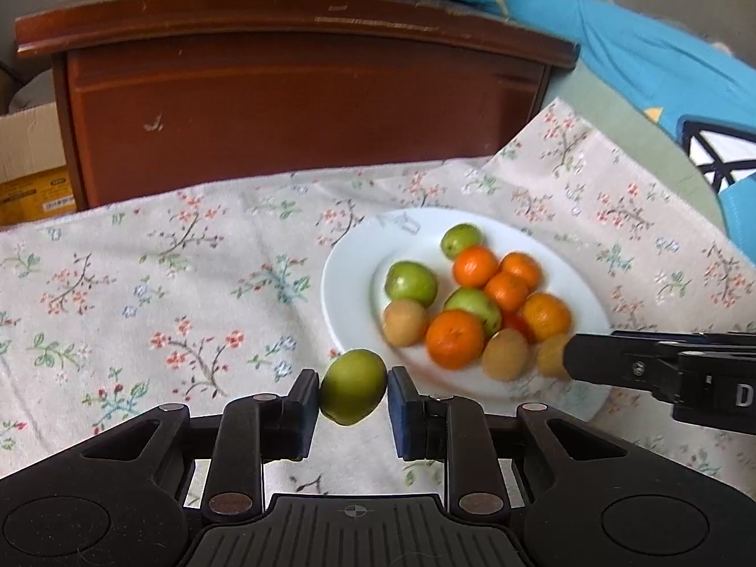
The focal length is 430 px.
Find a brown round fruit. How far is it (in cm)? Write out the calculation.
Location: (405, 320)
Opposite edges: (405, 298), (405, 346)
Size in pixels = 346 - 298 = 48 px
Physical size ≈ 2.6 cm
Depth = focal length × physical size / size in pixels = 430 × 2.6 / 48 = 23.3 cm
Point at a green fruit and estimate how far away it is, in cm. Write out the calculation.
Location: (354, 382)
Opposite edges: (336, 422), (371, 351)
Size in pixels = √((371 - 336)² + (422 - 351)²) = 79 px
Physical size ≈ 2.8 cm
Depth = focal length × physical size / size in pixels = 430 × 2.8 / 79 = 15.2 cm
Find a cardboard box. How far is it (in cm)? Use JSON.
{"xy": [19, 160], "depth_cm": 32.8}
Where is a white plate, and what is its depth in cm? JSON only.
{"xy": [354, 300], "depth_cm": 25.7}
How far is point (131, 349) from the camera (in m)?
0.22
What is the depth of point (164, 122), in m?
0.28
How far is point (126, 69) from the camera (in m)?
0.23
